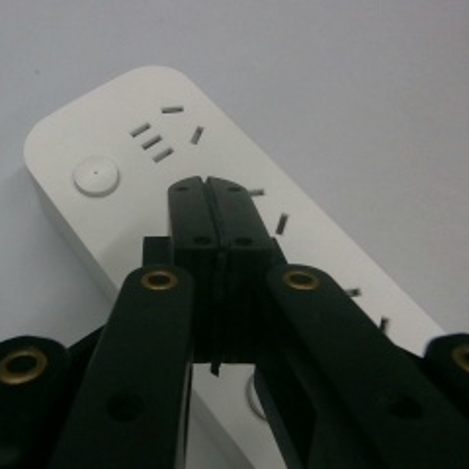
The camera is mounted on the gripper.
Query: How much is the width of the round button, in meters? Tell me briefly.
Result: About 0.014 m, judging by the image.
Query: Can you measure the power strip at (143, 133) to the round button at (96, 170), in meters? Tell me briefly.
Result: Estimated: 0.022 m.
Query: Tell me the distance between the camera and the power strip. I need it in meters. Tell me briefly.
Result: 0.145 m.
